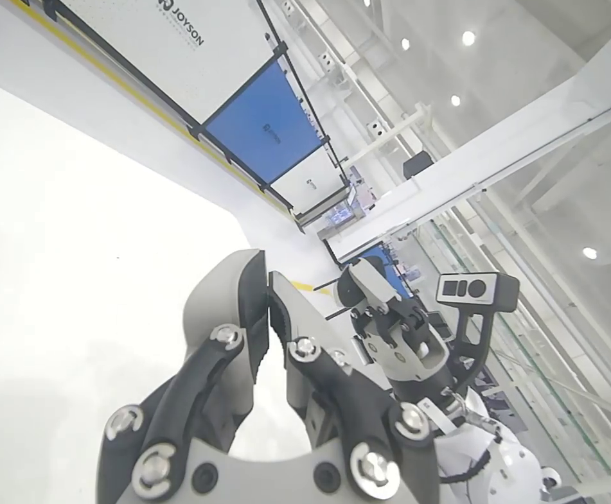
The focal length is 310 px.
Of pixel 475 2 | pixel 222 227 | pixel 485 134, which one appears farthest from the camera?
pixel 475 2

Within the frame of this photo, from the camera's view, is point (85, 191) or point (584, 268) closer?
point (85, 191)

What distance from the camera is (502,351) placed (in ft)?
15.735

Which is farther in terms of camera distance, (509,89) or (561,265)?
(561,265)

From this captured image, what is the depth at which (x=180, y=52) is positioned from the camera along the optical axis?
1806 mm

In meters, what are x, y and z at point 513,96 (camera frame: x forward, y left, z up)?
(3.640, -2.256, 1.706)

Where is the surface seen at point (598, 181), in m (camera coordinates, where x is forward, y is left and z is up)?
(3.330, -2.918, 0.704)

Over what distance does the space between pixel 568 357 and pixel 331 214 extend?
3.792 meters

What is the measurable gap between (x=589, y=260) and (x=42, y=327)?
5044mm

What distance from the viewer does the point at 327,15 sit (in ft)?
17.132

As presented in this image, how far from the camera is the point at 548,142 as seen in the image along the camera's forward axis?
277.7 centimetres

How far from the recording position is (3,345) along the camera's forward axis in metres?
0.189

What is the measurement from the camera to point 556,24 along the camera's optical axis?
2.953 metres

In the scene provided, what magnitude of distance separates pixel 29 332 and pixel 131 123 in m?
1.789

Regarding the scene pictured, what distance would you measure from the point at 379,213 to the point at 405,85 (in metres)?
2.488

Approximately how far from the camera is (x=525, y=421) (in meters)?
4.506

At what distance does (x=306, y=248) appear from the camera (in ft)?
12.334

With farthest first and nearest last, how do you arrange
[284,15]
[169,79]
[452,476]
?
[284,15]
[169,79]
[452,476]

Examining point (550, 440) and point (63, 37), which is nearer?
point (63, 37)

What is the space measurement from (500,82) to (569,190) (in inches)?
56.36

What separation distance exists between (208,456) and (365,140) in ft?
17.457

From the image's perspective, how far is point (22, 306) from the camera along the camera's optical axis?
0.703ft

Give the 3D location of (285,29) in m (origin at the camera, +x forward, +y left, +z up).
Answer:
(5.162, 0.363, 3.759)
